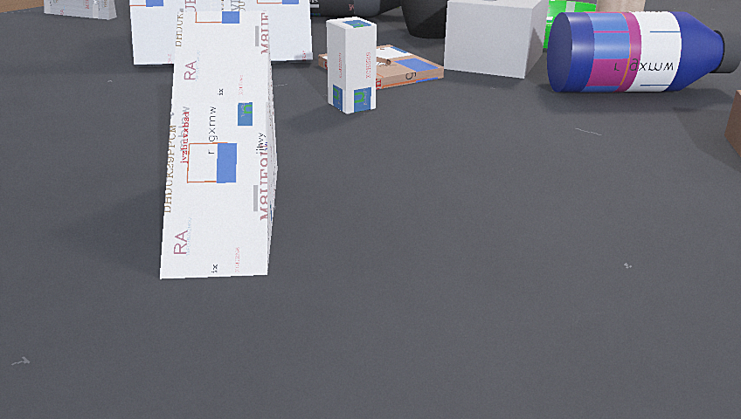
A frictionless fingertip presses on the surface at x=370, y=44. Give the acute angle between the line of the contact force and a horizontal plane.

0 degrees

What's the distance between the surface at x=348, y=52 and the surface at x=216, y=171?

16.4cm

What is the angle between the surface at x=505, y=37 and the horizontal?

90 degrees

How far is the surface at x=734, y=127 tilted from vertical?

0 degrees

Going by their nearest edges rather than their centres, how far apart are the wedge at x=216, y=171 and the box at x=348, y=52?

9.3cm

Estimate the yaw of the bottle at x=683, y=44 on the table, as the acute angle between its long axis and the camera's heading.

87 degrees

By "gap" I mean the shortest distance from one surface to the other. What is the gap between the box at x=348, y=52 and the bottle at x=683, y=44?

13.1cm

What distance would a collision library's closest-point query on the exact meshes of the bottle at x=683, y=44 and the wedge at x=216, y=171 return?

21.5cm

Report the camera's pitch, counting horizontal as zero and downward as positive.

28 degrees

